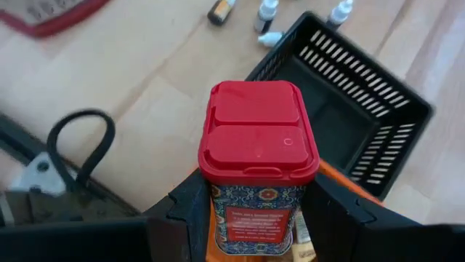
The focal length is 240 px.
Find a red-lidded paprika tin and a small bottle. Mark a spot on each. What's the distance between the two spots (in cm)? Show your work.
Red-lidded paprika tin: at (259, 159), depth ≈ 8.0 cm
Small bottle: at (262, 22), depth ≈ 25.5 cm
Gap in the image plane ≈ 13.1 cm
Depth gap = 25.5 - 8.0 = 17.5 cm
Distance = √(gap in the image plane² + depth gap²) = √(13.1² + 17.5²) = 21.9 cm
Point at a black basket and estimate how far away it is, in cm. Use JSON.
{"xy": [368, 115], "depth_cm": 26.0}
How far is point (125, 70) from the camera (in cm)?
24.7
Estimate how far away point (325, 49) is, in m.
0.234
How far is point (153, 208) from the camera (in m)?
0.069
